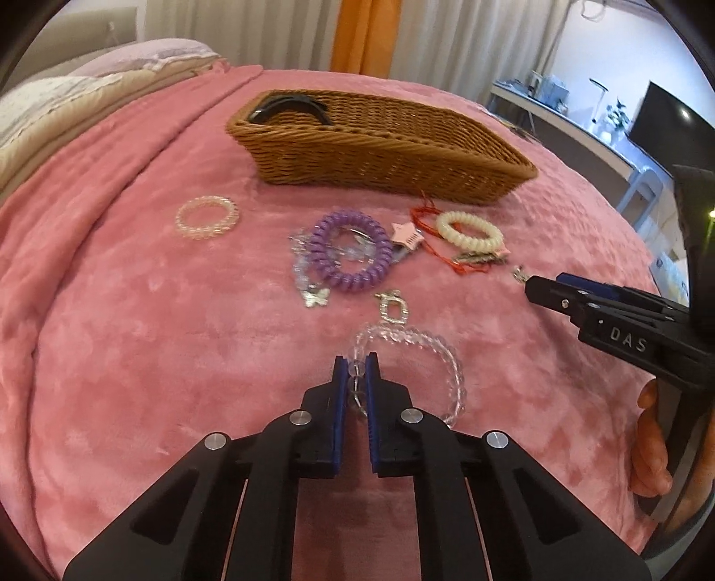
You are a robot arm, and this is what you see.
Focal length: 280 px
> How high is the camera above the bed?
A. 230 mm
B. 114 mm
B
